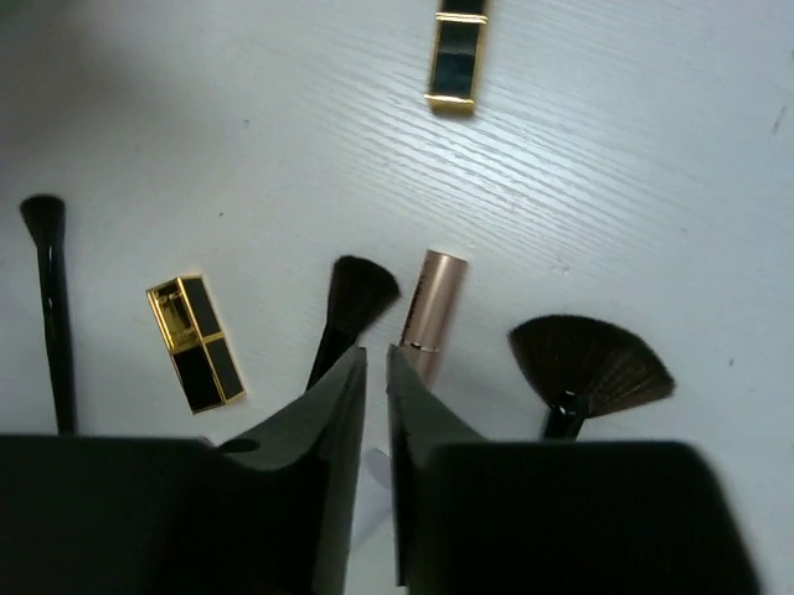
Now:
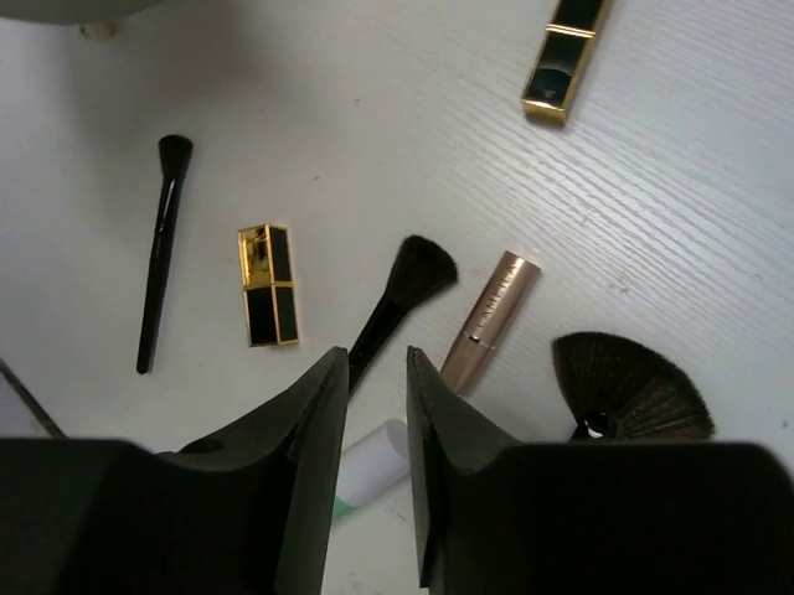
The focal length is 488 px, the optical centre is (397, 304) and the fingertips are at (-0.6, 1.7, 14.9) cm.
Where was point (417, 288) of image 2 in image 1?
[362, 310]
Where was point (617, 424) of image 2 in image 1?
[587, 400]
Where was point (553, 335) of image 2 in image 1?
[507, 326]
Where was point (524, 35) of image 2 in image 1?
[412, 27]
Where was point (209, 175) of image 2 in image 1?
[90, 232]
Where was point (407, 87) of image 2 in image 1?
[299, 98]
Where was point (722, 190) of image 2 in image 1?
[636, 154]
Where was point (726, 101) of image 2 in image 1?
[621, 66]
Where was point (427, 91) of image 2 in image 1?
[321, 99]
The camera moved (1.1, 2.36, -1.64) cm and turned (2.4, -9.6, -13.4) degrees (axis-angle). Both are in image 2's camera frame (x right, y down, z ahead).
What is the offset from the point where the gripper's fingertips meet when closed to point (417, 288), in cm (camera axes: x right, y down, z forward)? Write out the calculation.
In image 1: (362, 310)
Lens distortion: small
With the camera's turn undone = (362, 310) rotated by (-2.4, 9.6, 13.4) degrees = (440, 332)
Disparity in y = 332 - 288 = 44 px
Pixels from centre = 332 - 304 = 28 px
Depth = (focal length · move down - pixels from centre · move ahead) / disparity = (488 · 2.36 - 28 · (-1.64)) / 44 = (1151.68 - (-45.92)) / 44 = 1197.6 / 44 = 27.2 cm
Right of the camera = (x - centre x) · depth / focal length = (417 - 397) · 27.2 / 488 = 1.1 cm
Down from the camera = (y - centre y) · depth / focal length = (288 - 304) · 27.2 / 488 = -0.9 cm
From the fingertips = (right, down, depth) - fingertips = (1.1, -0.9, 27.2) - (-0.6, 1.7, 14.9) = (1.7, -2.6, 12.3) cm
Would the fingertips close on that exact spot? no
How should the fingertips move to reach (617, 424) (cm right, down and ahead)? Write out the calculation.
In image 1: (587, 400)
Lens distortion: small
With the camera's turn undone = (587, 400) rotated by (-2.4, 9.6, 13.4) degrees = (657, 486)
Disparity in y = 486 - 424 = 62 px
Pixels from centre = 486 - 304 = 182 px
Depth = (focal length · move down - pixels from centre · move ahead) / disparity = (488 · 2.36 - 182 · (-1.64)) / 62 = (1151.68 - (-298.48)) / 62 = 1450.16 / 62 = 23.4 cm
Right of the camera = (x - centre x) · depth / focal length = (617 - 397) · 23.4 / 488 = 10.5 cm
Down from the camera = (y - centre y) · depth / focal length = (424 - 304) · 23.4 / 488 = 5.8 cm
From the fingertips = (right, down, depth) - fingertips = (10.5, 5.8, 23.4) - (-0.6, 1.7, 14.9) = (11.1, 4.1, 8.5) cm
Would the fingertips close on that exact spot? no
